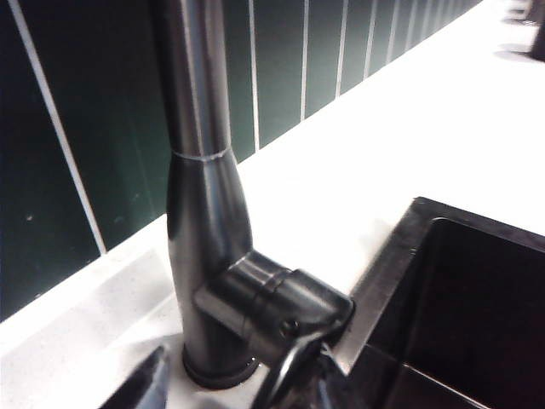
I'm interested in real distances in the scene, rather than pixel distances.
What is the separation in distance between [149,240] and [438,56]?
25.37 inches

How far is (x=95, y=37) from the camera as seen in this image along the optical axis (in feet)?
0.618

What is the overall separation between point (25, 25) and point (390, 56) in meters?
0.481

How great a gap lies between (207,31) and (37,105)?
0.094 meters

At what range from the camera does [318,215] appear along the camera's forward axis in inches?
14.05

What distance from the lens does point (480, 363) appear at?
393mm

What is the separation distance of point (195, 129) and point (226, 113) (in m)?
0.016

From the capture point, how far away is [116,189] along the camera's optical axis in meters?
0.223

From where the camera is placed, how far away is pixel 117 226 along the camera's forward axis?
23.2cm

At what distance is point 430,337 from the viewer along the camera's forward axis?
1.354 ft

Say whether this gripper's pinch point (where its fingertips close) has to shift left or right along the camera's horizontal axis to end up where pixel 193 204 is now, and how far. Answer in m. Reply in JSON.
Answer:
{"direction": "left", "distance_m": 0.027}

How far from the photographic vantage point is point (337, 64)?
41.2 centimetres

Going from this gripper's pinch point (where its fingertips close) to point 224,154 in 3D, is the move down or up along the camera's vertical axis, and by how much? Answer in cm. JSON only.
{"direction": "up", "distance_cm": 5.9}

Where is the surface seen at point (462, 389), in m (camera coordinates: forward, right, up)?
(0.421, 0.198, -0.200)

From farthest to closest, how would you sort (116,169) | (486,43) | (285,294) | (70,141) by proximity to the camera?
(486,43), (116,169), (70,141), (285,294)

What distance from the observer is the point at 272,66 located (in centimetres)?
31.5

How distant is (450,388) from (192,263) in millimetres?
378

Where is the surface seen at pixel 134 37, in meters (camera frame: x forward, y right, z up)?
(0.206, -0.077, 0.089)

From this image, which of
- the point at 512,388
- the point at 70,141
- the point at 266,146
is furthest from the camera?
the point at 512,388

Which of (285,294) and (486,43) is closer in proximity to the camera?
(285,294)

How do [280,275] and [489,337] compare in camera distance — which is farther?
[489,337]

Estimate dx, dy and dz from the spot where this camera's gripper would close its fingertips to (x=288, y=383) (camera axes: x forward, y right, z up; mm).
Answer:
(49, 12, -28)

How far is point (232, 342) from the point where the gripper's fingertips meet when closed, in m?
0.114

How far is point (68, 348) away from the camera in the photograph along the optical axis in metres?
0.215

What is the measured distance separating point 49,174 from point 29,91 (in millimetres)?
40

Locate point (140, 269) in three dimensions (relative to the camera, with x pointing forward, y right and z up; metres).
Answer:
(0.240, -0.087, -0.040)

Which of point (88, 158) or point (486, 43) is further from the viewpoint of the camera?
point (486, 43)
